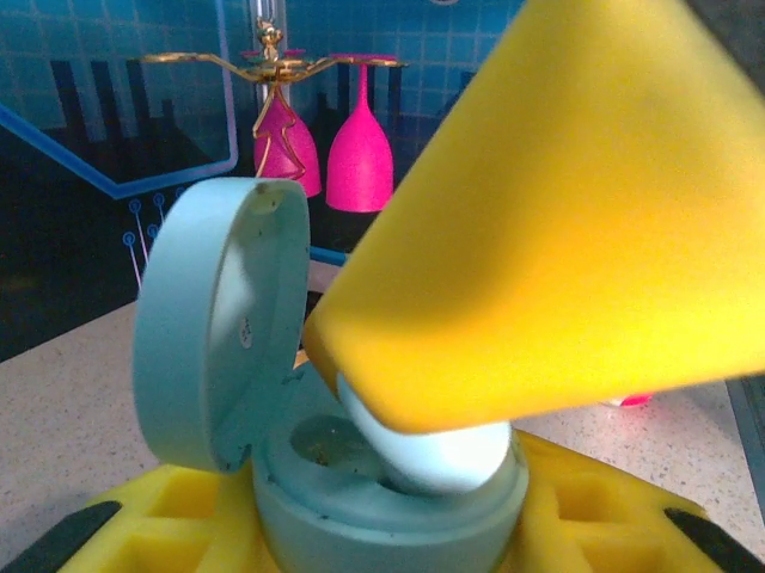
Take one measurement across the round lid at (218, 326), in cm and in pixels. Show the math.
Real span ≈ 3.5 cm
Opposite edges: (200, 468), (237, 178)
Span in the image = sqrt((237 - 200)^2 + (468 - 178)^2) = 292 px
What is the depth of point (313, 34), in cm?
69.7
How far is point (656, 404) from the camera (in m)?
0.47
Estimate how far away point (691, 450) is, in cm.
41.1
